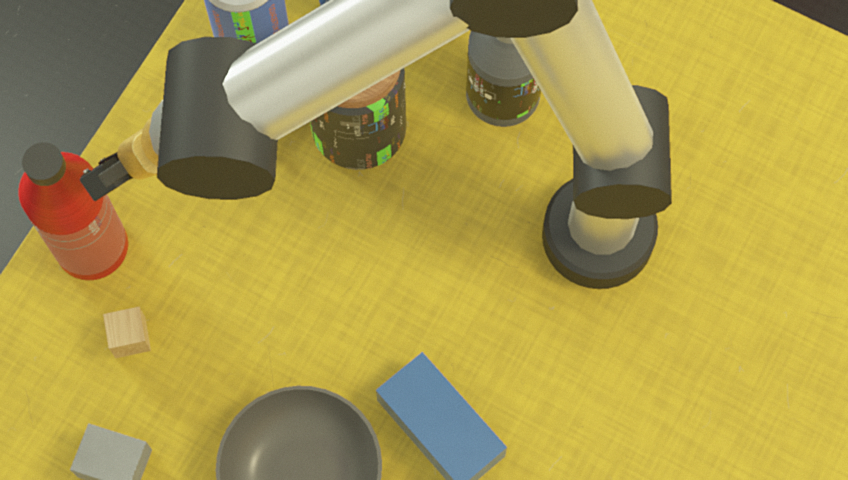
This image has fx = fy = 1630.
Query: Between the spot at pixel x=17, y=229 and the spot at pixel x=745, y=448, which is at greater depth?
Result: My answer is the spot at pixel x=17, y=229.
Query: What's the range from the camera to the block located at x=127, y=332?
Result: Approximately 1.32m.
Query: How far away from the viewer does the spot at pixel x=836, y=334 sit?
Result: I'd say 1.35m.
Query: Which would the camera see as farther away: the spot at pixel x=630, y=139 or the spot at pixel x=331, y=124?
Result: The spot at pixel x=331, y=124, by depth.
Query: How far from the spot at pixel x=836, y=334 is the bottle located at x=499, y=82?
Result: roughly 0.35m
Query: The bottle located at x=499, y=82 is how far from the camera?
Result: Maybe 1.33m.
